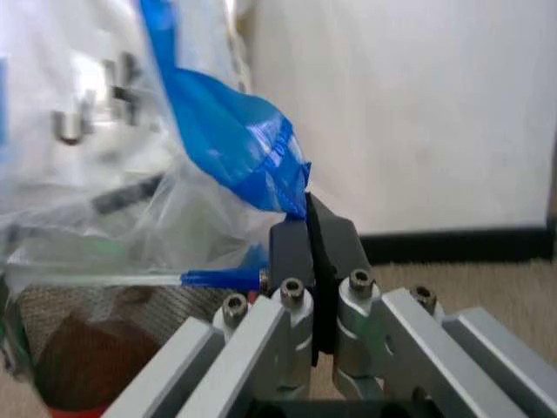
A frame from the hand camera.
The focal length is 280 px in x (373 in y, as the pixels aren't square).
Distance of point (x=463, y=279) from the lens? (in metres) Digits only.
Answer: 0.46
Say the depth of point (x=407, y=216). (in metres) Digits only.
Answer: 0.49
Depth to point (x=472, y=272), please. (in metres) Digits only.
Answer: 0.47
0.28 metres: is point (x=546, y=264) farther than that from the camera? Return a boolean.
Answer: True
